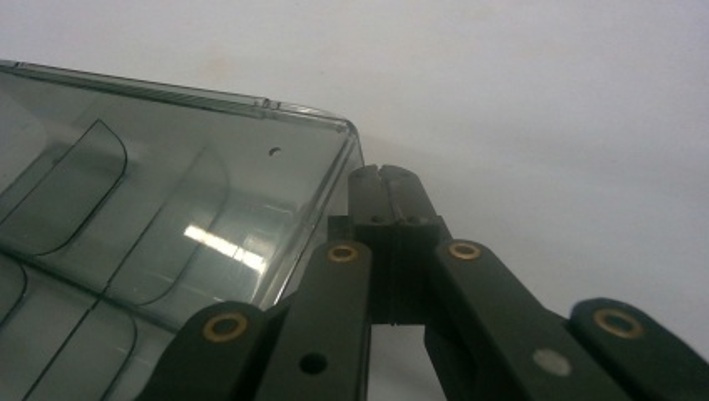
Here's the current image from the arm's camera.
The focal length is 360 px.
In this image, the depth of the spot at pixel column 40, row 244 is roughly 0.158 m.
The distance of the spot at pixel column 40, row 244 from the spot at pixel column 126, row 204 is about 0.040 m.
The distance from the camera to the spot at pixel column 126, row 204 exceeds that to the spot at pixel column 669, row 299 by 0.061 m.
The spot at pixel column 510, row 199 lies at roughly 0.127 m from the camera.
